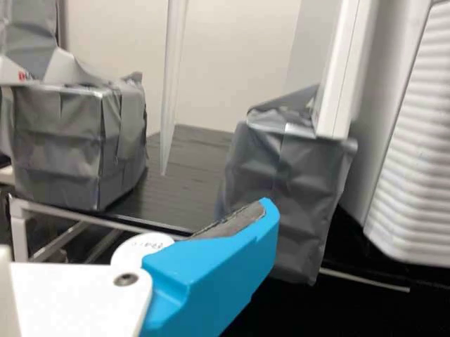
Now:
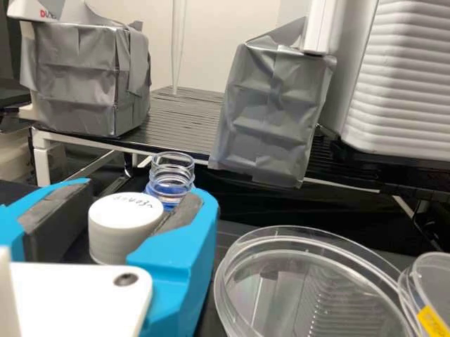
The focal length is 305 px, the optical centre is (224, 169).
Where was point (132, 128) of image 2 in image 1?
[122, 194]
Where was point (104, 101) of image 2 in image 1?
[87, 172]
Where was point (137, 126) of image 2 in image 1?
[129, 190]
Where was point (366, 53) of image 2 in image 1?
[394, 136]
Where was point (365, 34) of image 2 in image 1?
[392, 113]
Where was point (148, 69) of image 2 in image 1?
[144, 127]
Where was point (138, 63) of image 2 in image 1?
[130, 124]
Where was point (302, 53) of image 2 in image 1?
[315, 137]
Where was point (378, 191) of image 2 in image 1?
[408, 289]
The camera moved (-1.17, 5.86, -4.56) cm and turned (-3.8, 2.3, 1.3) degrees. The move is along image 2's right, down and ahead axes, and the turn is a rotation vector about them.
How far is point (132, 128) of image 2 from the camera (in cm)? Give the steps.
Match in image 1: (122, 194)
Lens distortion: small
With the camera's turn undone = (122, 194) rotated by (3.8, -2.3, -1.3) degrees = (109, 176)
Parallax in y = 176 - 128 = 48 px
Pixels from centre = 176 - 169 = 7 px
Depth = (focal length * move down - pixels from centre * move ahead) / parallax = (305 * 5.86 - 7 * (-4.56)) / 48 = (1787.3 - (-31.92)) / 48 = 1819.22 / 48 = 37.9 cm
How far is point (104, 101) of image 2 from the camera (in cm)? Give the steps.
Match in image 1: (87, 172)
Lens distortion: small
With the camera's turn undone = (87, 172) rotated by (3.8, -2.3, -1.3) degrees = (72, 155)
Parallax in y = 155 - 101 = 54 px
Pixels from centre = 155 - 169 = -14 px
Depth = (focal length * move down - pixels from centre * move ahead) / parallax = (305 * 5.86 - (-14) * (-4.56)) / 54 = (1787.3 - 63.84) / 54 = 1723.46 / 54 = 31.9 cm
